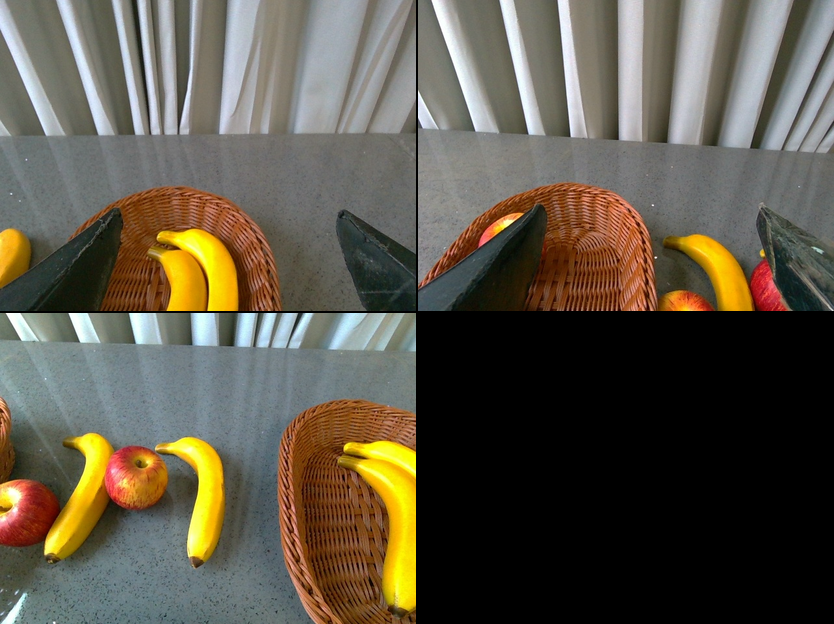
In order to align with the banana at (x=717, y=268), should the arm translate left or right?
A. right
B. left
A. right
How far forward along the approach axis does the banana at (x=717, y=268) sit relative to the gripper's fingertips?
A. 285 mm
B. 67 mm
C. 586 mm
D. 138 mm
D. 138 mm
